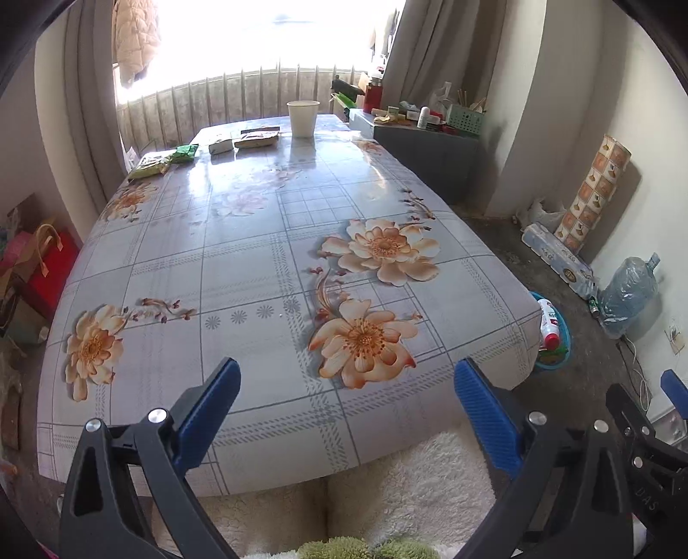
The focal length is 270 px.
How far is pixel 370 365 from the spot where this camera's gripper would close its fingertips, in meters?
0.077

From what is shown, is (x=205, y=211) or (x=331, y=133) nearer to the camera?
(x=205, y=211)

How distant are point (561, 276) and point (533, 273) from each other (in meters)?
0.223

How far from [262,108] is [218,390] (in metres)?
2.327

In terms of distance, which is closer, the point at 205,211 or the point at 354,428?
the point at 354,428

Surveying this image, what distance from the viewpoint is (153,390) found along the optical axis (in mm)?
163

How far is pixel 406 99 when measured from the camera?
1.077m

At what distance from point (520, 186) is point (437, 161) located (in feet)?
1.838

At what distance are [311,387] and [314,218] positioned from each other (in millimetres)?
211

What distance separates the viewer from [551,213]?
1.113 metres

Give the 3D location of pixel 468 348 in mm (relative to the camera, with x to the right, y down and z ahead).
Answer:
(112, 53, 215)

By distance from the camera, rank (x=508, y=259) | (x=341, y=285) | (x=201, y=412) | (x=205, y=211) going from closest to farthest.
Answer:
(x=201, y=412) < (x=341, y=285) < (x=205, y=211) < (x=508, y=259)

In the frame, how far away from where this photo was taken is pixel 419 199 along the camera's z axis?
0.369 metres

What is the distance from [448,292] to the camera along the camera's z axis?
25.5 cm

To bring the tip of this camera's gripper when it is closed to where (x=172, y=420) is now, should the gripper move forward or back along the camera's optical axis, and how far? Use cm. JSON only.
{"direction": "back", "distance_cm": 6.8}

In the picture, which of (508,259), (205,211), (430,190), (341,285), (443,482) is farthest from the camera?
(508,259)

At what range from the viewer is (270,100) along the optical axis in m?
1.693

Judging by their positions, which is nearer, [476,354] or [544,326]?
[476,354]

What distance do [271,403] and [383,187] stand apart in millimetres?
340

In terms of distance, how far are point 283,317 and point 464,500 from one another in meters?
0.220

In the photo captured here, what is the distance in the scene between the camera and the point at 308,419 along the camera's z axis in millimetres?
170

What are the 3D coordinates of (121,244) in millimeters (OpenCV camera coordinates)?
(-311, -63, 268)

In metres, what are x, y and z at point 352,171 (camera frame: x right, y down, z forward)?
(0.014, -0.199, 0.417)

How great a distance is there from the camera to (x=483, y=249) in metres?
0.311

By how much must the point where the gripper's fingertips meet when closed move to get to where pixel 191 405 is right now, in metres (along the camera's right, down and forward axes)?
(-0.051, 0.004, -0.058)

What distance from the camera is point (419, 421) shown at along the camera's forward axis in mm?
179

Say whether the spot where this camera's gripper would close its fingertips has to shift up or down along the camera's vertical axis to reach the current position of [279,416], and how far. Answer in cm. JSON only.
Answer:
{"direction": "down", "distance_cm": 5.5}
